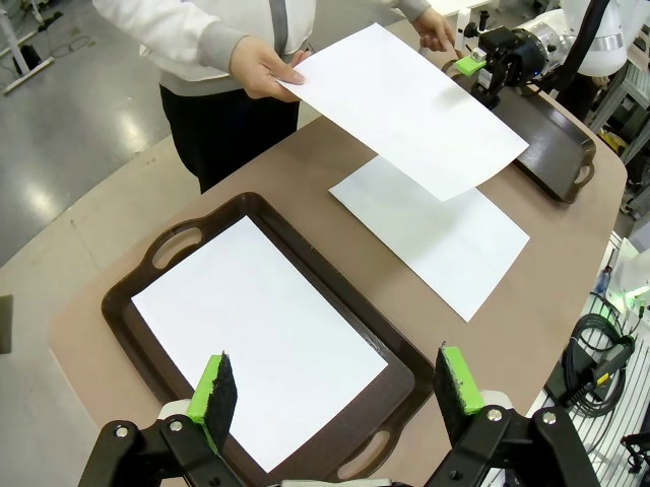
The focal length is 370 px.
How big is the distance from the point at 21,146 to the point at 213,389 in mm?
2489

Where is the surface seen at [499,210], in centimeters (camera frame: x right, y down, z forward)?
(31.2, -6.7, 60.3)

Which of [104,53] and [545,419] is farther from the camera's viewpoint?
[104,53]

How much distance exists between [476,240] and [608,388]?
1.648 ft

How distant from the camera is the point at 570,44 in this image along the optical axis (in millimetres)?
409

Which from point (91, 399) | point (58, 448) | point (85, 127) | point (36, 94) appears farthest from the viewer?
point (36, 94)

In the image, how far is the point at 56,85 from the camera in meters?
1.899

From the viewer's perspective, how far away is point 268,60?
417 millimetres

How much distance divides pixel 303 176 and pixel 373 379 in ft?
1.102

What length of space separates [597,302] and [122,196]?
186.2 centimetres

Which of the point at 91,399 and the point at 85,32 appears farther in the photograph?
the point at 85,32

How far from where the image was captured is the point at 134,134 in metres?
1.722

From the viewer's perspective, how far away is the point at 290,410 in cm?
42.8

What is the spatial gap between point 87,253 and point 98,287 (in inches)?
46.65

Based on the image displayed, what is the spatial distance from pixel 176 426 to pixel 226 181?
52.4 cm

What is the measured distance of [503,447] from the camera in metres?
0.086

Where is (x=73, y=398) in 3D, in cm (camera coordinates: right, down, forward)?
(-100.5, 60.3, 114.1)

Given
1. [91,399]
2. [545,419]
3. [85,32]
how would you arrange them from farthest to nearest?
[85,32] → [91,399] → [545,419]

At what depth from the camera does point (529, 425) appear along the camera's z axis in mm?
87

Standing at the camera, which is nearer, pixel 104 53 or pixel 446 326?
pixel 446 326

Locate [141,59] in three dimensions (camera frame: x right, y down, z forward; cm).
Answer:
(-123.2, -127.4, 203.5)

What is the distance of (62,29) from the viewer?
2259 mm

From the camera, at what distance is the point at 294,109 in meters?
0.835
